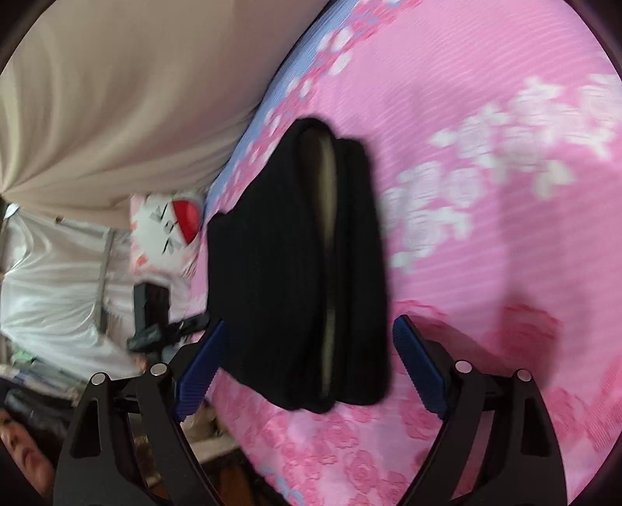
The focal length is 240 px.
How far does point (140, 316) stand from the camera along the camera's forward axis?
0.909 feet

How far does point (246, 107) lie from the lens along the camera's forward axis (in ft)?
1.488

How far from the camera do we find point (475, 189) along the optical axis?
0.083 meters

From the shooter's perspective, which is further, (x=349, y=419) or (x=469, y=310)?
(x=349, y=419)

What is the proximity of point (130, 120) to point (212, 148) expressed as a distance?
0.260 meters

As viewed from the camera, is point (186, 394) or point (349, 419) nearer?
point (186, 394)

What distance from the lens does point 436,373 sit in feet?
0.212

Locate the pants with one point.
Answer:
(280, 273)

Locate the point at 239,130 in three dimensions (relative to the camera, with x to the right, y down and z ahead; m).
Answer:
(-0.174, -0.313, 0.537)

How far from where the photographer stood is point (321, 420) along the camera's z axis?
0.135m

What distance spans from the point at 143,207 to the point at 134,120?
543mm

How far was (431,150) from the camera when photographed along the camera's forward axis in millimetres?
106

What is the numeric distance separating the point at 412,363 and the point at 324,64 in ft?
1.105

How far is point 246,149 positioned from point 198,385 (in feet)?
1.749

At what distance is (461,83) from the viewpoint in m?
0.088

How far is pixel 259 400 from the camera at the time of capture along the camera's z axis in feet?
0.717

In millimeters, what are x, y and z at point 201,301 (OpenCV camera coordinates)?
(-295, 134, 612)

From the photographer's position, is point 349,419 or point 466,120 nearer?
point 466,120
